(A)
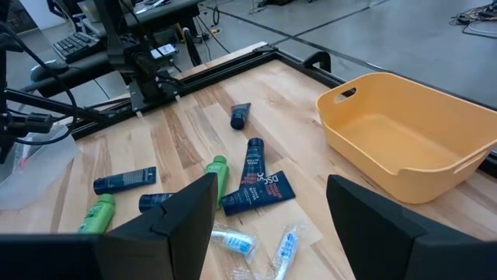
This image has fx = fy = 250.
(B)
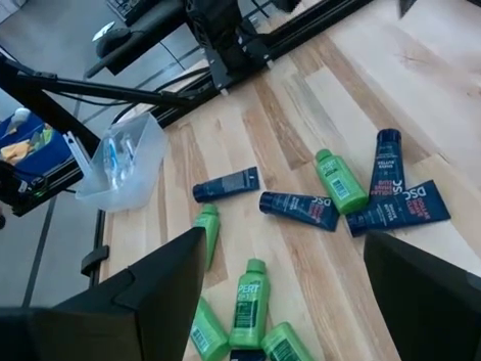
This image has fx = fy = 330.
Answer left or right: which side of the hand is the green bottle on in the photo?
Right.

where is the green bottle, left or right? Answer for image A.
Left.

